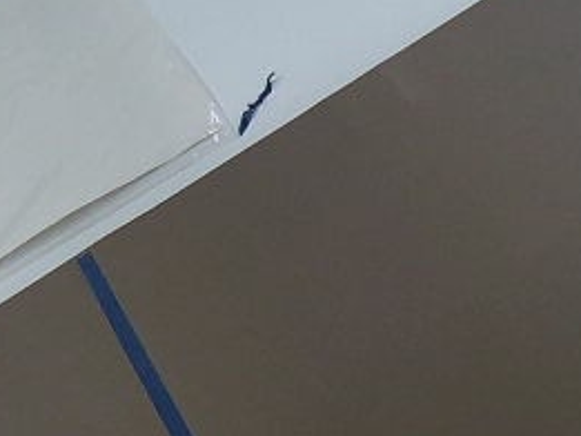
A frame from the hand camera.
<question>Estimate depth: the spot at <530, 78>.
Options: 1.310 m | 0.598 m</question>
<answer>0.598 m</answer>
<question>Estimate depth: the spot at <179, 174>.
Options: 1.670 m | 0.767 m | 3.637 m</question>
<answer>0.767 m</answer>
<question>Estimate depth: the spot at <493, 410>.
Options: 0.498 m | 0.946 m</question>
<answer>0.498 m</answer>
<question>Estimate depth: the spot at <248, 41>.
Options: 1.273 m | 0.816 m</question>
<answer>0.816 m</answer>
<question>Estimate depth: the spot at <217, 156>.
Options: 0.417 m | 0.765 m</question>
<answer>0.765 m</answer>
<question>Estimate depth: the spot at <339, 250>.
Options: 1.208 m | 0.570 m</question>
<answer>0.570 m</answer>
